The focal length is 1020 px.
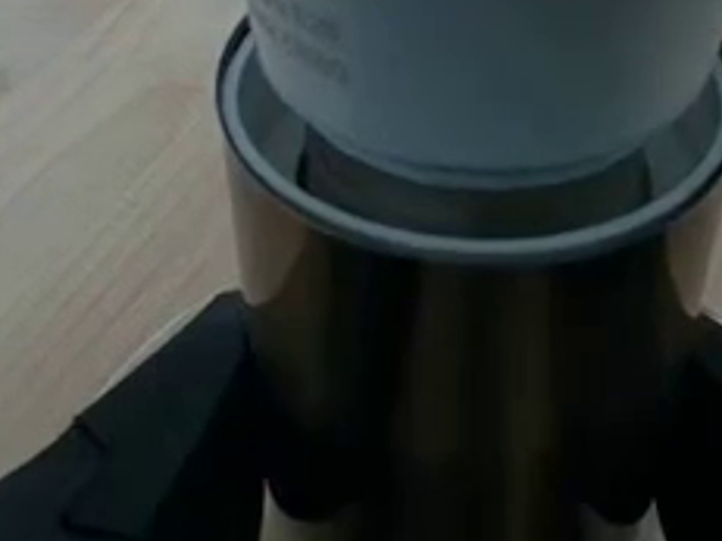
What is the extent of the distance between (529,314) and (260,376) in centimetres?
3.0

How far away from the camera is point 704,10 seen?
60mm

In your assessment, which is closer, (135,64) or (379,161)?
(379,161)

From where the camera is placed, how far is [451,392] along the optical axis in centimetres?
7.6

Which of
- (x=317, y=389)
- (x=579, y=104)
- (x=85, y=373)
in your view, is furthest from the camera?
(x=85, y=373)

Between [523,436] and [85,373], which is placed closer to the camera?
[523,436]

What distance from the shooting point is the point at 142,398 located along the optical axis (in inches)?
3.22

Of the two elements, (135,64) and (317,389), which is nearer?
(317,389)

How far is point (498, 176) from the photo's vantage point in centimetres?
6.6

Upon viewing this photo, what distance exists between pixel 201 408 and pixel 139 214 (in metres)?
0.104

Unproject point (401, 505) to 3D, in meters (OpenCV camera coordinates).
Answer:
(0.003, 0.019, 0.087)

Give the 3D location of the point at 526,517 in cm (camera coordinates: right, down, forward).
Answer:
(1.4, 2.1, 8.7)

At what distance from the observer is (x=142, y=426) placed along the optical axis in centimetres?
7.6

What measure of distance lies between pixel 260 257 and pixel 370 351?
0.011 metres

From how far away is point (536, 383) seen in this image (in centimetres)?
7.5

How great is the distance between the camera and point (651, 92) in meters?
0.063

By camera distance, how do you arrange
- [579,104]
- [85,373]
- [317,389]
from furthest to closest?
[85,373]
[317,389]
[579,104]

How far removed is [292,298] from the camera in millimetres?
77

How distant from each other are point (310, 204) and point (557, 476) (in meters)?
0.032

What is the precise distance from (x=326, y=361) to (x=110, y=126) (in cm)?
13.3

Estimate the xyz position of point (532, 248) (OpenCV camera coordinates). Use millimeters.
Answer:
(11, -1, 66)

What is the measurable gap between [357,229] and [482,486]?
0.027m

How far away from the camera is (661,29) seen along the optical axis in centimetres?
5.8
